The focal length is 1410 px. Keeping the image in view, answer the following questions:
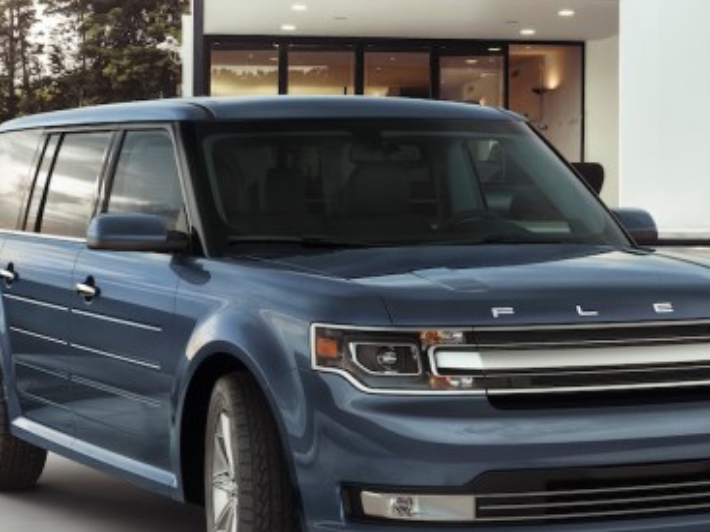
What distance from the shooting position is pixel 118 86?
66.8 meters

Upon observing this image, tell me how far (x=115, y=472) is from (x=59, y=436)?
1.80 feet

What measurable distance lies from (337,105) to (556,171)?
925 mm

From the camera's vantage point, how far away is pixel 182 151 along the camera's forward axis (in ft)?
17.2

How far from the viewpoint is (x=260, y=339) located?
4333 millimetres

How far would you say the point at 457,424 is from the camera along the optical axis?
3969 millimetres

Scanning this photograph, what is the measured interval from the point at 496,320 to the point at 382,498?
1.95ft

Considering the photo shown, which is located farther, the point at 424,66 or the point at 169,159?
the point at 424,66

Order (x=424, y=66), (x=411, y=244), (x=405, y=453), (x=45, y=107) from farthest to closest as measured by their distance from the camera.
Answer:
(x=45, y=107) → (x=424, y=66) → (x=411, y=244) → (x=405, y=453)

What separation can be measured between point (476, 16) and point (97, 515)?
2002cm

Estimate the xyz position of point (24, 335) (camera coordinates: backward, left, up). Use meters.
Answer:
(-6.19, 1.44, -0.30)

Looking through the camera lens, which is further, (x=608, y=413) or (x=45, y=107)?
(x=45, y=107)

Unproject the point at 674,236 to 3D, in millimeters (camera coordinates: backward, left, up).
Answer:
(-20061, -4539, 415)

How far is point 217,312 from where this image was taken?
4.61 metres

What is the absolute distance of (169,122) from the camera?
5.39 meters

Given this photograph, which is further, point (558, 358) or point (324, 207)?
point (324, 207)

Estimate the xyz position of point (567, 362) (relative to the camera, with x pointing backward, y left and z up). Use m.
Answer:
(-4.05, -0.61, -0.27)

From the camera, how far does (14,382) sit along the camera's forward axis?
6.32m

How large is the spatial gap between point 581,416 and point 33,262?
2.96m

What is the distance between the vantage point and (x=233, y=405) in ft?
14.7

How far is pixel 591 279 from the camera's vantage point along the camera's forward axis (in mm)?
4299

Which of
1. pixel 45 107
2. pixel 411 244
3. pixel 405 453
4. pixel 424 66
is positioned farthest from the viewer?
pixel 45 107

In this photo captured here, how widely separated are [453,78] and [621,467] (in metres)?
25.0
